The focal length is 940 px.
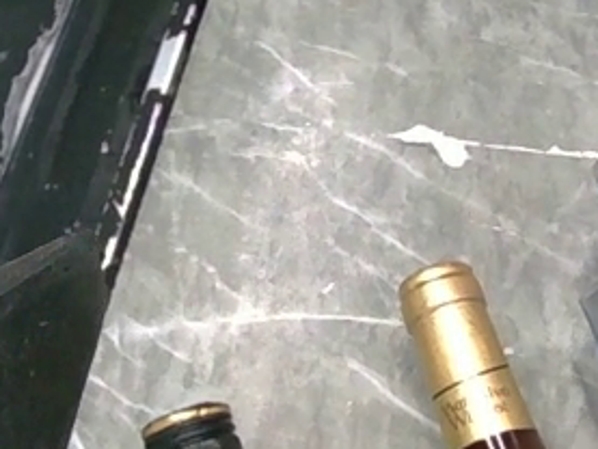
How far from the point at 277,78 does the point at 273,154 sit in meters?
0.038

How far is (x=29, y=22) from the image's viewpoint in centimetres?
45.9

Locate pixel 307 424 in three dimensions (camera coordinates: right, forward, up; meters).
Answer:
(0.004, 0.358, -0.074)

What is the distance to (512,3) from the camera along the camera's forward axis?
40.3cm

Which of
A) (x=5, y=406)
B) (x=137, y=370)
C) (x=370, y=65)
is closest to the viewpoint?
(x=5, y=406)

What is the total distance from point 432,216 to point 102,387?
0.480ft

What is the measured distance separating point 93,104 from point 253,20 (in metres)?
0.082

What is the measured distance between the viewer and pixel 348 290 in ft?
1.225

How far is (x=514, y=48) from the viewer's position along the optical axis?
0.395 meters

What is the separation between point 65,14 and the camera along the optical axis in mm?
455

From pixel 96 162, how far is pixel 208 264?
7.4cm

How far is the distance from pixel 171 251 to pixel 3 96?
0.390 ft

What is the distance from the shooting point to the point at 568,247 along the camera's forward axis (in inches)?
14.07

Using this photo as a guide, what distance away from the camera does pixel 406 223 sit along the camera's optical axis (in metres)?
0.378

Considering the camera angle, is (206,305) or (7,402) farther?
(206,305)

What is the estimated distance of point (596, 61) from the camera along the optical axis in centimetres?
38.3

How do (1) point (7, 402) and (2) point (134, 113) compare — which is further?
(2) point (134, 113)

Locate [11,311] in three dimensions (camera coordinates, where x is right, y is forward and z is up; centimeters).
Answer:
(-3.5, 12.2, -1.1)

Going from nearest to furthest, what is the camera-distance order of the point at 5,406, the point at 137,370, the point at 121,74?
the point at 5,406, the point at 137,370, the point at 121,74

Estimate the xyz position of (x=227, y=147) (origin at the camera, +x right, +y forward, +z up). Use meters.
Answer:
(-0.030, 0.411, 0.034)

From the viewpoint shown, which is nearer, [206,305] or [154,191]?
[206,305]

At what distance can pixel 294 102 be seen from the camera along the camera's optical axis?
1.351 ft

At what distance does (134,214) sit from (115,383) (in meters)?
0.072
